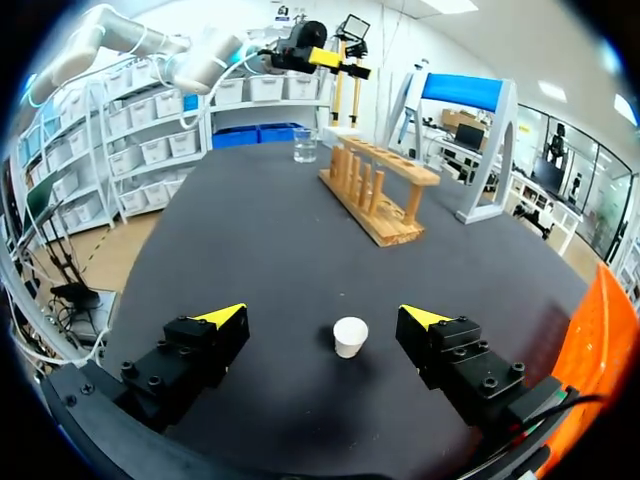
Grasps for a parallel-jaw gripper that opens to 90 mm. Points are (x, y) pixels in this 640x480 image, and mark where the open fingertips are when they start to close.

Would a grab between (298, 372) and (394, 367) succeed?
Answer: No

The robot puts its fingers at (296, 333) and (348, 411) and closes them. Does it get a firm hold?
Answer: No

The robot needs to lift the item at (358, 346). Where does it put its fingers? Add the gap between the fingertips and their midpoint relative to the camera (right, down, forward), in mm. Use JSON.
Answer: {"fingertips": [[316, 335], [376, 351]], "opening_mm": 43, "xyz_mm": [15, 75, 130]}

